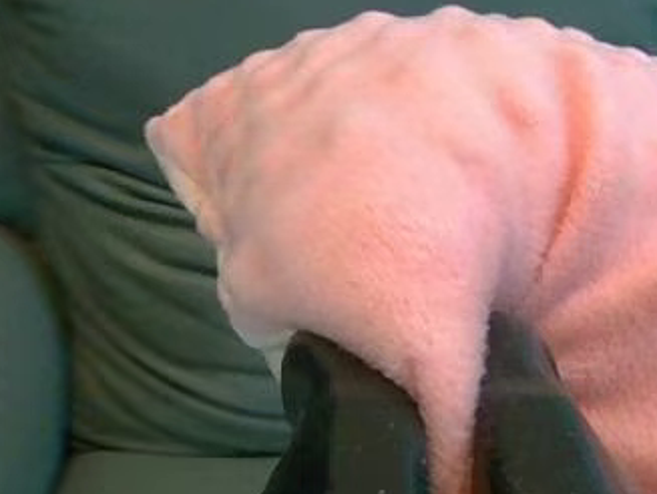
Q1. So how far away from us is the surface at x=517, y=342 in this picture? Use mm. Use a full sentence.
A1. Along the camera's viewing axis, the surface at x=517, y=342 is 82 mm out.

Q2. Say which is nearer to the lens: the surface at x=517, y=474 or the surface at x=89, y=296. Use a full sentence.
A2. Between the surface at x=89, y=296 and the surface at x=517, y=474, the nearer to the camera turns out to be the surface at x=517, y=474.

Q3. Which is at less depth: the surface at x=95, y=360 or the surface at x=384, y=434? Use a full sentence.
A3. Of the surface at x=95, y=360 and the surface at x=384, y=434, the shallower in depth is the surface at x=384, y=434.

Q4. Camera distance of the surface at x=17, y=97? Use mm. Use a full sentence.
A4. The surface at x=17, y=97 lies at roughly 595 mm from the camera.

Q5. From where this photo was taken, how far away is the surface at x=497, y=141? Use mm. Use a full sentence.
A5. The surface at x=497, y=141 lies at roughly 108 mm from the camera.

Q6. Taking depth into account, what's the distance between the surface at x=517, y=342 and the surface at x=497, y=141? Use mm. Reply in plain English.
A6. Straight-line distance, the surface at x=517, y=342 to the surface at x=497, y=141: 35 mm.

